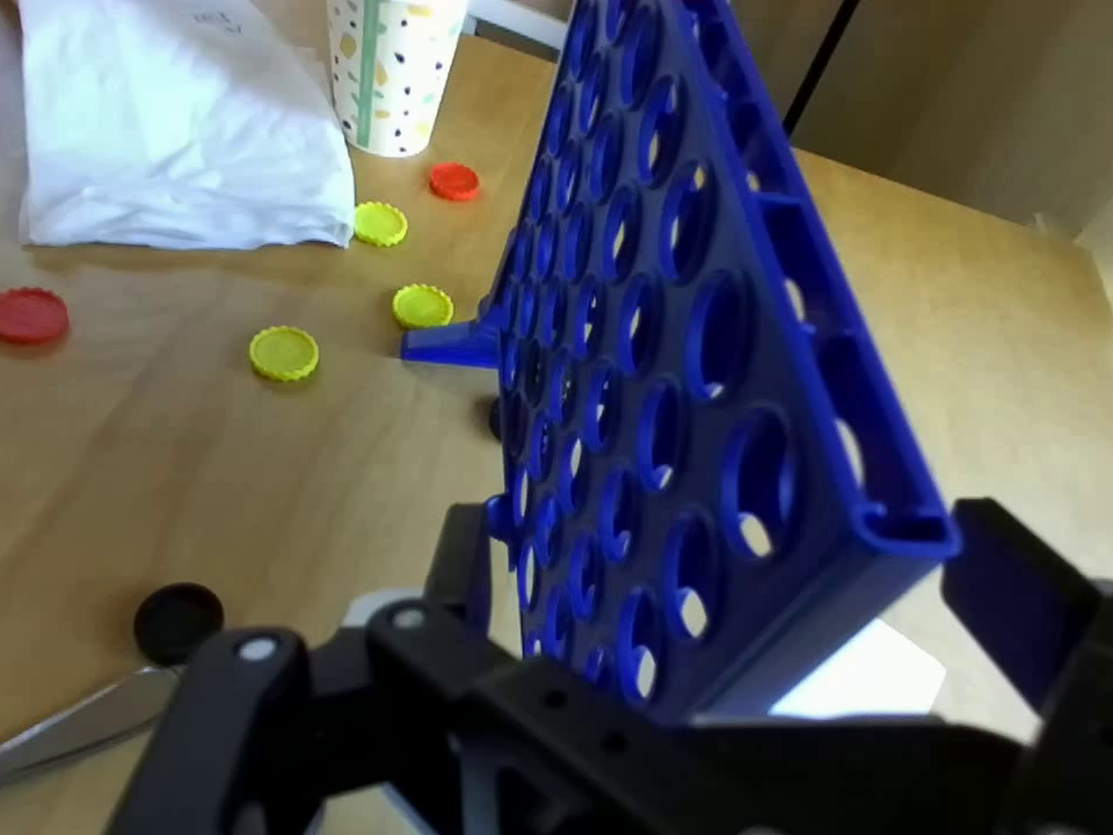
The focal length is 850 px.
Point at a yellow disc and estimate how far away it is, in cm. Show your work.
Position in the image: (283, 346)
Edge pixels: (249, 353), (318, 353)
Span in pixels = 318 - 249 = 69 px
Real span ≈ 3.2 cm
Depth = focal length · real span / span in pixels = 850 · 3.2 / 69 = 39.4 cm
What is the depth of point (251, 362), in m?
0.41
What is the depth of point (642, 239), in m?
0.21
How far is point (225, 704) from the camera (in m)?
0.10
